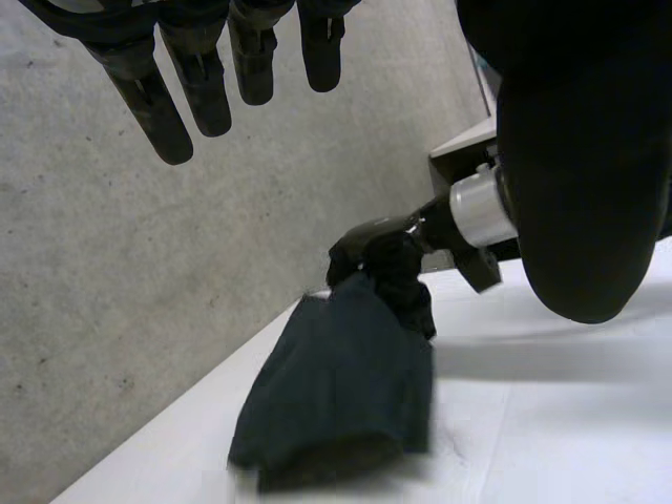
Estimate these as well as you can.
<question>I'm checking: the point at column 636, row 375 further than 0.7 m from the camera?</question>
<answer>no</answer>
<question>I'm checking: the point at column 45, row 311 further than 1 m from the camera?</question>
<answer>no</answer>
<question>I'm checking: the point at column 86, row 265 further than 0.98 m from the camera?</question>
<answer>no</answer>
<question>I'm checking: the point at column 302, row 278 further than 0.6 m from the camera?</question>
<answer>yes</answer>
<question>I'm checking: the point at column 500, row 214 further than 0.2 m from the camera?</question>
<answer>yes</answer>
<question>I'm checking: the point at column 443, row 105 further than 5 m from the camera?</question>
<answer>no</answer>
